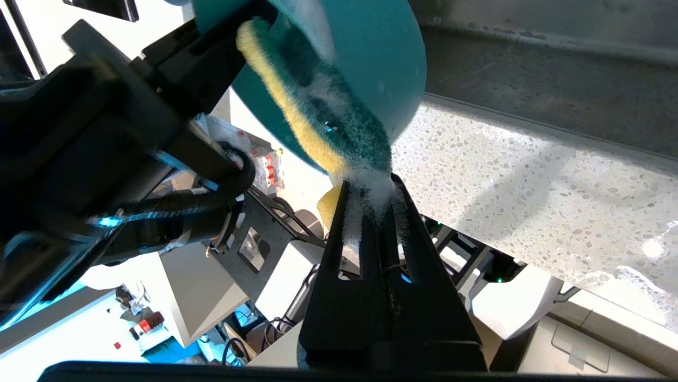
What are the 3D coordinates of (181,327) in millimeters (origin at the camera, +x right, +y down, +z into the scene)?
(-735, 614, 1570)

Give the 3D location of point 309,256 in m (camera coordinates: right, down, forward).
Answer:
(-0.045, 0.089, 0.492)

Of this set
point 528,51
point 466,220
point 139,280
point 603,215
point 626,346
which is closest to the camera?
point 603,215

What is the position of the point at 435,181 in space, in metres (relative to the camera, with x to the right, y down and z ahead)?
(0.078, -0.010, 0.283)

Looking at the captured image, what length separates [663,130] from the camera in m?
0.216

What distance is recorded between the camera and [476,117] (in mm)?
239

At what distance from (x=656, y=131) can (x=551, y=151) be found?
0.068 meters

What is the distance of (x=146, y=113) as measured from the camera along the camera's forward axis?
0.146 metres

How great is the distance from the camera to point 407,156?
11.46 inches

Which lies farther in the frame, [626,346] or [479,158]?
[626,346]

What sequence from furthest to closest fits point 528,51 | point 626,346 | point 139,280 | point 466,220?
1. point 139,280
2. point 626,346
3. point 528,51
4. point 466,220

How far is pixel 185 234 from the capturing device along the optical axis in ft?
1.652

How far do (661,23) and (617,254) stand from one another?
0.249 meters

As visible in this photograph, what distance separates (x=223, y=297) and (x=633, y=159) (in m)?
1.861

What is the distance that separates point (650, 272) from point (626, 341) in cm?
123.1

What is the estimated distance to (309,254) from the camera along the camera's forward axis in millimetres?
494

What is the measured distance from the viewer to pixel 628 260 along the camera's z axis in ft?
0.693

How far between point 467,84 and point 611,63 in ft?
0.493

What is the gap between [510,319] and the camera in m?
1.056

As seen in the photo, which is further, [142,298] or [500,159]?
[142,298]

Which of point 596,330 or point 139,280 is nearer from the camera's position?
point 596,330

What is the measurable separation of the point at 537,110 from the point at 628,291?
0.132 m

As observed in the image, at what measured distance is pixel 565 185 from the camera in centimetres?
21.8
